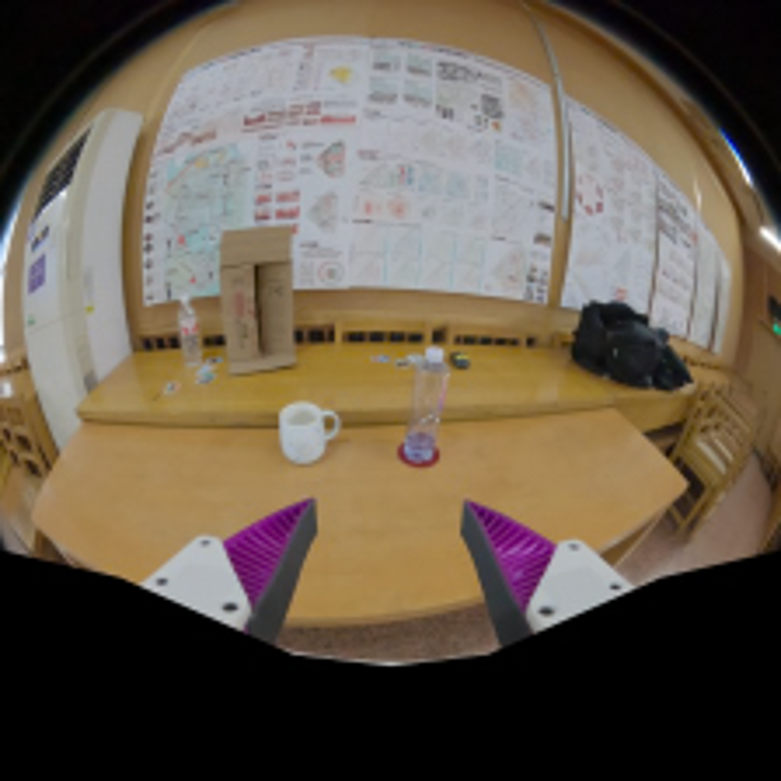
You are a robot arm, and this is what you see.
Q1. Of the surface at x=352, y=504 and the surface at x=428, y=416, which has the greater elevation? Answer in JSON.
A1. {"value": "surface at x=428, y=416"}

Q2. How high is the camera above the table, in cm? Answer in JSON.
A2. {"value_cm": 42.6}

